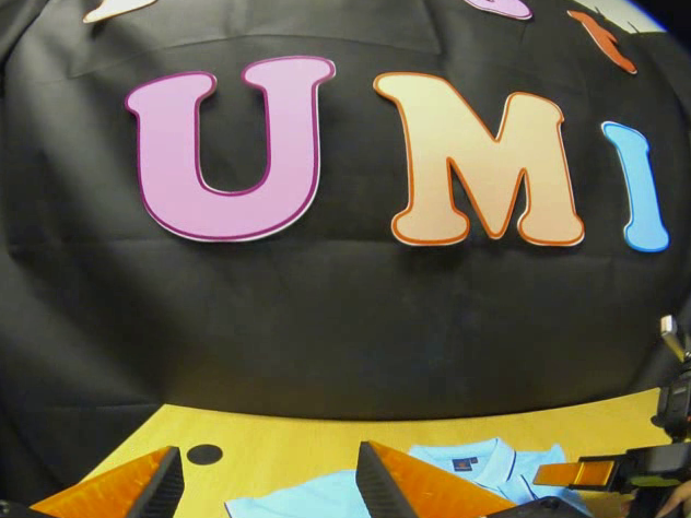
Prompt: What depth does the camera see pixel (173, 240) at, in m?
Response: 0.455

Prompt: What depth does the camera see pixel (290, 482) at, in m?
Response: 0.333

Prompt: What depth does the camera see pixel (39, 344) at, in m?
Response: 0.415

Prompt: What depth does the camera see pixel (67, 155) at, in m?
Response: 0.430

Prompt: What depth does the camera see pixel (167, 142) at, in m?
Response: 0.442

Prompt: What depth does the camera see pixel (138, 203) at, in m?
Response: 0.448

